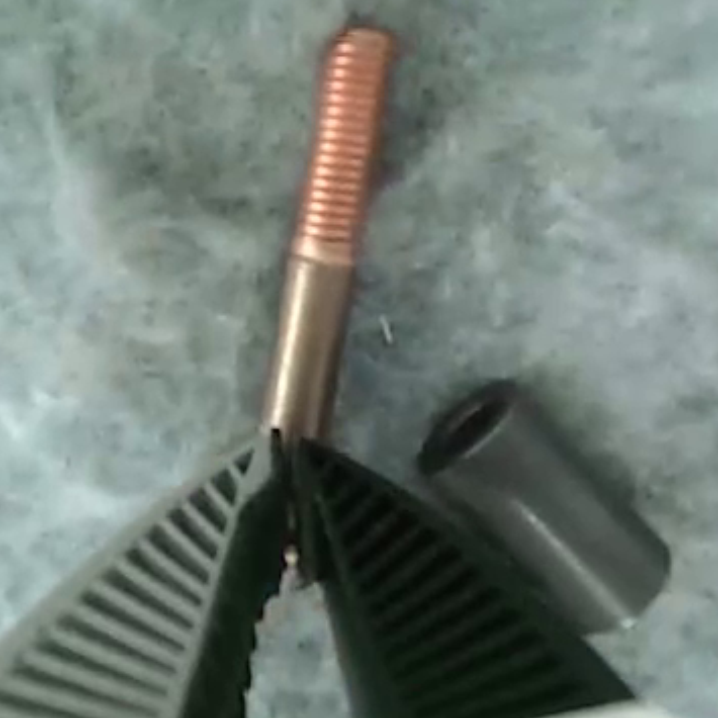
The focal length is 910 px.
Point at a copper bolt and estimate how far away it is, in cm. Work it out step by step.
Pixel: (356, 63)
Edges: (291, 440), (364, 30)
Apparent size = sqrt((364 - 291)^2 + (440 - 30)^2) = 416 px
Physical size: about 5.4 cm
Distance from the camera = focal length * physical size / apparent size = 910 * 5.4 / 416 = 11.8 cm
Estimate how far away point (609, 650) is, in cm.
14.1
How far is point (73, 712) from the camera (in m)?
0.08
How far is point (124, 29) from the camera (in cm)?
11.6
